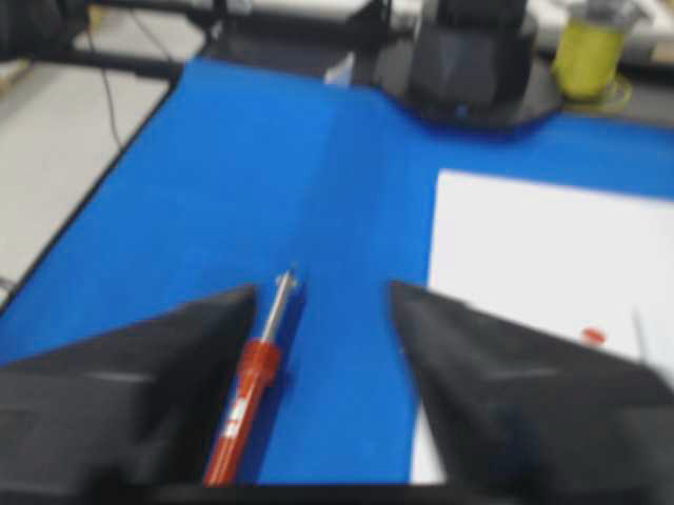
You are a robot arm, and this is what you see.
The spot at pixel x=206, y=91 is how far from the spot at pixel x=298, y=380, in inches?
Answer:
~15.4 in
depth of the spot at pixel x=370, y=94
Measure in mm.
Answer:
It's roughly 722 mm from the lens.
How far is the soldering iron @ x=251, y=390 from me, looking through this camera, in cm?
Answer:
Close to 39.8 cm.
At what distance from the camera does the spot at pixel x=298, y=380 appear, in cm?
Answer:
44.0 cm, roughly.
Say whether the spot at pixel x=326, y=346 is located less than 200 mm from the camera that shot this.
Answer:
No.
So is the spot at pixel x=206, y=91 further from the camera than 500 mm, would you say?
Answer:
Yes.
